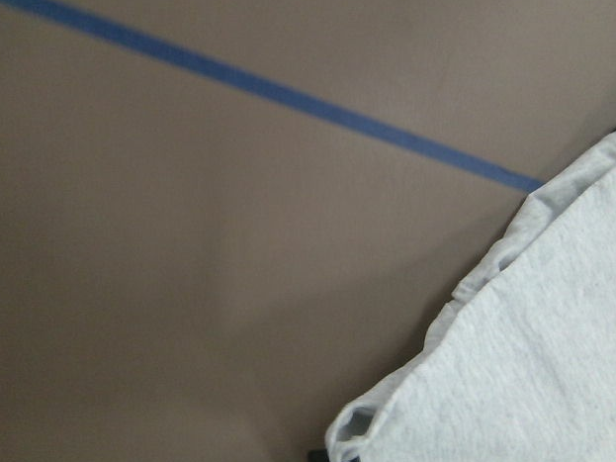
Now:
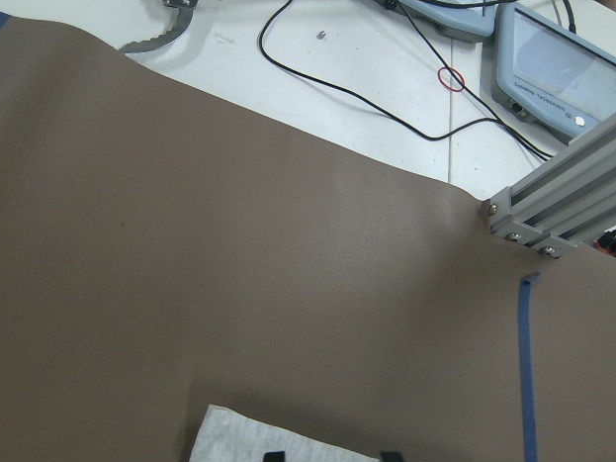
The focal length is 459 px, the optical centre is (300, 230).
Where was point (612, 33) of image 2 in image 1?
out of view
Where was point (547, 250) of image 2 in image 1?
out of view
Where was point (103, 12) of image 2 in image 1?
out of view
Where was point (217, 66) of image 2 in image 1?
out of view
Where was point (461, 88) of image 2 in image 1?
out of view
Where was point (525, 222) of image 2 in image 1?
out of view
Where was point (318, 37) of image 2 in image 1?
out of view
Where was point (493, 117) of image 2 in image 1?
out of view
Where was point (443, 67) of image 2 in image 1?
out of view
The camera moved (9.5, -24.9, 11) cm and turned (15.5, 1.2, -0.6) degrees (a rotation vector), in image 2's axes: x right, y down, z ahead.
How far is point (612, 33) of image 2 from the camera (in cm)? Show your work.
In image 1: out of view, so can't triangulate
Depth ≈ 80.9 cm
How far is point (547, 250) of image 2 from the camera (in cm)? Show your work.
In image 1: out of view, so can't triangulate
Depth ≈ 34.9 cm
